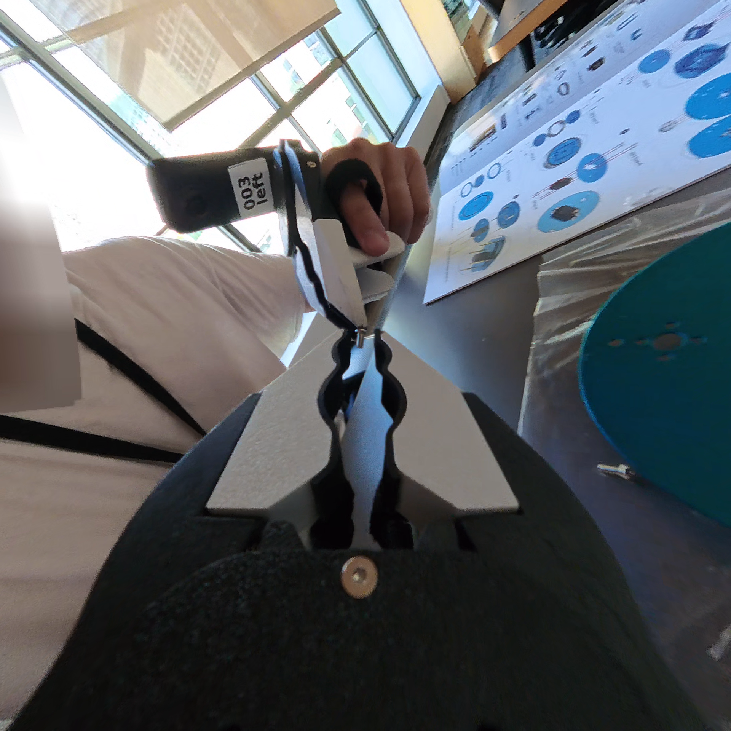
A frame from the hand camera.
Operator: Which object lies further away from the lens, the point at column 361, row 64 or the point at column 244, row 98?
Robot: The point at column 361, row 64.
Operator: Checking: how far is the point at column 246, row 97 from my camera right now? Measure in cm.
Robot: 214.3 cm.
Operator: Find the distance between the point at column 210, row 550 and the camera. Measure in cm.
Robot: 5.7 cm.
